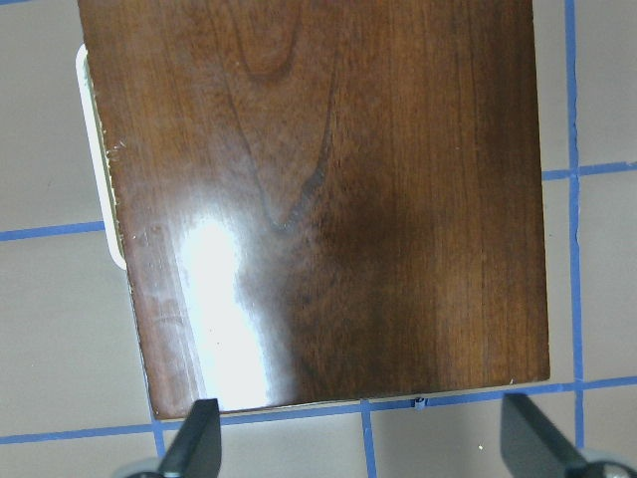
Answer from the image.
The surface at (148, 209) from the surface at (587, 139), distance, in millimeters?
Approximately 436 millimeters.
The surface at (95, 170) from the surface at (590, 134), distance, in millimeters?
Approximately 519 millimeters.
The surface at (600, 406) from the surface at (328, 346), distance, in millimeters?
Approximately 402 millimeters.
